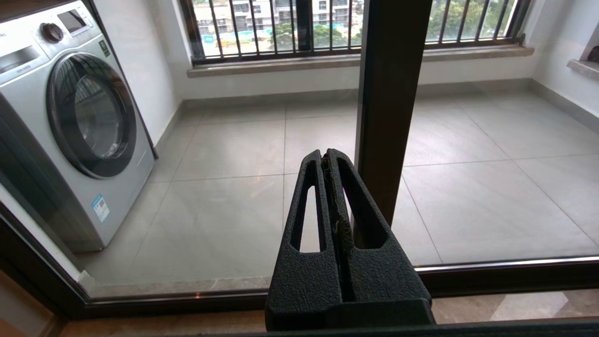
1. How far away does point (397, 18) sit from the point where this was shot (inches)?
15.1 inches
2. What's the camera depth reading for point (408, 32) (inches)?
15.5 inches
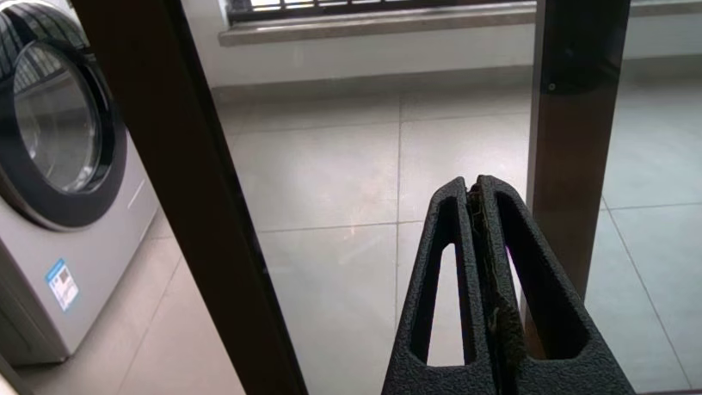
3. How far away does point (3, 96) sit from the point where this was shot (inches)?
40.5 inches
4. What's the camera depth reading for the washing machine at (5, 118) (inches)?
40.6 inches
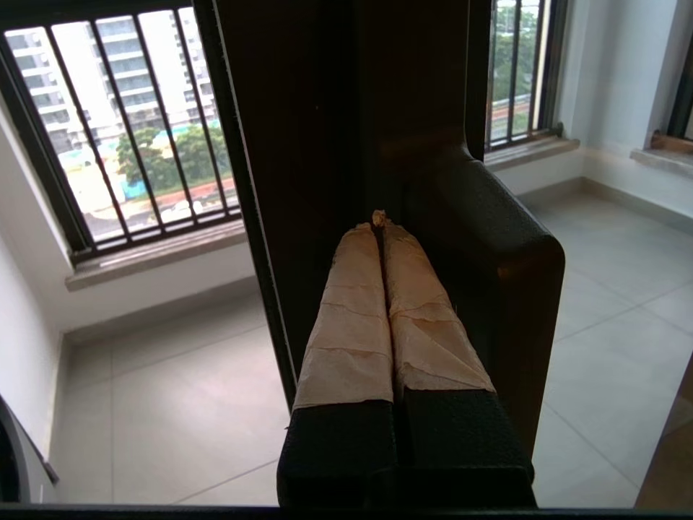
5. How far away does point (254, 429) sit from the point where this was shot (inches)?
50.0 inches
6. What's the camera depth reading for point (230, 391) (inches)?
54.4 inches
